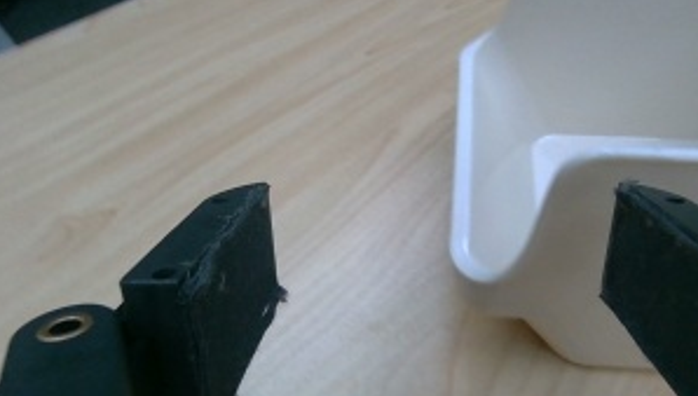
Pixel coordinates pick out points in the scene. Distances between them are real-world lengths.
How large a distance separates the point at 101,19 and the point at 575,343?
1.263 ft

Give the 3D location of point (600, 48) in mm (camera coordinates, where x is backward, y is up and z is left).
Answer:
(-239, 73, -123)

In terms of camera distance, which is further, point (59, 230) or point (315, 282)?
point (59, 230)

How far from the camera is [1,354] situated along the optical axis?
22.0 cm

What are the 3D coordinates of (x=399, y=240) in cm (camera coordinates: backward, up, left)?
(-23.3, -2.0, -2.4)

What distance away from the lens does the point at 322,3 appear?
0.39 m

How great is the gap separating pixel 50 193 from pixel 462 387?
0.23m

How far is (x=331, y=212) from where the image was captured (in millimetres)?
249

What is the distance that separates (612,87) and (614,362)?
0.467 ft

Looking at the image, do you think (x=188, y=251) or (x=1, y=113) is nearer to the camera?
(x=188, y=251)

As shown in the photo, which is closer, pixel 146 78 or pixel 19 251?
pixel 19 251

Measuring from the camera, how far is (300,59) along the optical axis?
13.35 inches

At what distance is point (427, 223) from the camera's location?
0.778 feet

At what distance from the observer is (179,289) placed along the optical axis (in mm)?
73

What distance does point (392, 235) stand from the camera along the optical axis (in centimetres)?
23.5

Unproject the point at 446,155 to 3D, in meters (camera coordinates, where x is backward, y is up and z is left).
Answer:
(-0.266, 0.022, -0.052)

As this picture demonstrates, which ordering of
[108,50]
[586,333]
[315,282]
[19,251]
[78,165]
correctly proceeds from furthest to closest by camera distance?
[108,50] > [78,165] > [19,251] > [315,282] > [586,333]

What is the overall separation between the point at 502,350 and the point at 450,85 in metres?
0.17

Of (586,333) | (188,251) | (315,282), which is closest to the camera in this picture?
(188,251)

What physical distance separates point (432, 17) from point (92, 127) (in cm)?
22.7

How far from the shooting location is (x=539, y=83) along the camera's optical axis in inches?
9.85

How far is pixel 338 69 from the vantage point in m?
0.33

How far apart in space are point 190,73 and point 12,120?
104mm
